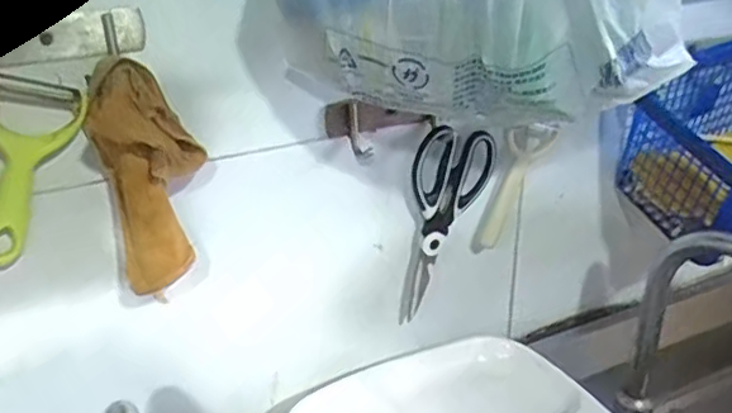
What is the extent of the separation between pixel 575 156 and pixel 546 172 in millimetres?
34

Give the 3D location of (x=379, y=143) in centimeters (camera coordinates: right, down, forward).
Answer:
(1.2, -5.5, 63.2)

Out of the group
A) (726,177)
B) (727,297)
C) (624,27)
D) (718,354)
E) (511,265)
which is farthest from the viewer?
(718,354)

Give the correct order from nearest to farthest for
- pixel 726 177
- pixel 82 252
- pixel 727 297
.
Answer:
pixel 82 252, pixel 726 177, pixel 727 297

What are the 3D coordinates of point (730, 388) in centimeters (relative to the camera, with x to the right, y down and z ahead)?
(49.3, 24.6, 97.1)

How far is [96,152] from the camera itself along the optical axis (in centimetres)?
52.0

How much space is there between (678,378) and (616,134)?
47.6 cm

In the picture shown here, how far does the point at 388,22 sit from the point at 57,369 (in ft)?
1.29

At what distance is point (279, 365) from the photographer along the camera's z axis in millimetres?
687

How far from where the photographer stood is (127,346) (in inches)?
23.94

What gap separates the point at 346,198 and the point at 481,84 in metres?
0.22

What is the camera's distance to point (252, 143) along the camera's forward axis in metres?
0.58

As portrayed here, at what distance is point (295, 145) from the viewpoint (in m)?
0.59

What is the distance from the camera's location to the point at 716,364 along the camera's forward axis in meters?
1.03

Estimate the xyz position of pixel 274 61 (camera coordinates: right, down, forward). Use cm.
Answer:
(-7.0, -11.1, 54.9)

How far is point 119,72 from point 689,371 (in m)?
0.91

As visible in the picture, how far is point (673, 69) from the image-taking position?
1.511ft

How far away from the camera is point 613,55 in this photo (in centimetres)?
42.2

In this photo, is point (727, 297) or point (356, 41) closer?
point (356, 41)

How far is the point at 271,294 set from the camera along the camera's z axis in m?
0.66

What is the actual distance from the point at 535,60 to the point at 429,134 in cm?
21.9

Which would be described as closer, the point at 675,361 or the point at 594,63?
the point at 594,63
